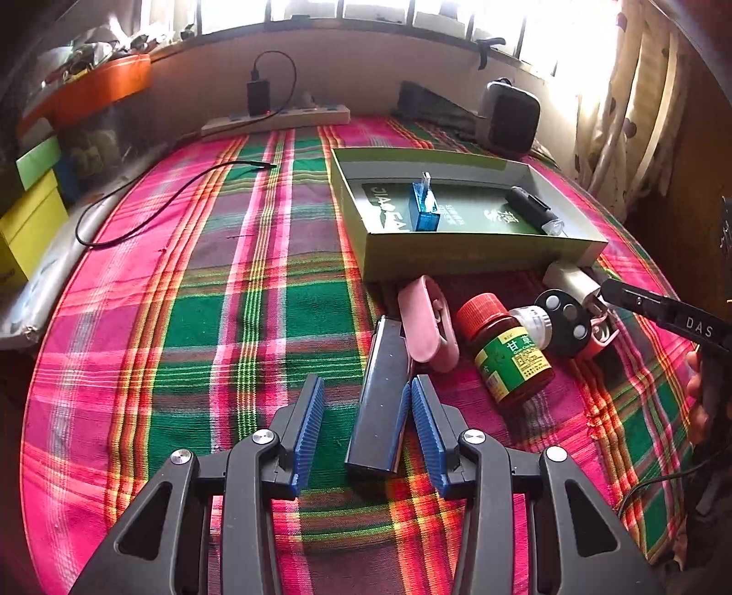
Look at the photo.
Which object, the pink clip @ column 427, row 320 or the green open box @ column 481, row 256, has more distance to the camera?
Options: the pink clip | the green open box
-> the green open box
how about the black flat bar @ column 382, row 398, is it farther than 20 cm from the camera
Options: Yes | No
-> No
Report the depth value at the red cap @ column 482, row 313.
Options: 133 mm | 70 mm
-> 133 mm
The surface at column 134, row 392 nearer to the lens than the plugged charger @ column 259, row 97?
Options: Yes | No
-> Yes
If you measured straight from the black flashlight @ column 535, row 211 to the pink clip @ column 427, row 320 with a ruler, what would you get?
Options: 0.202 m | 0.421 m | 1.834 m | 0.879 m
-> 0.202 m
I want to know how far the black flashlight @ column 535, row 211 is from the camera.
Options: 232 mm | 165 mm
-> 232 mm
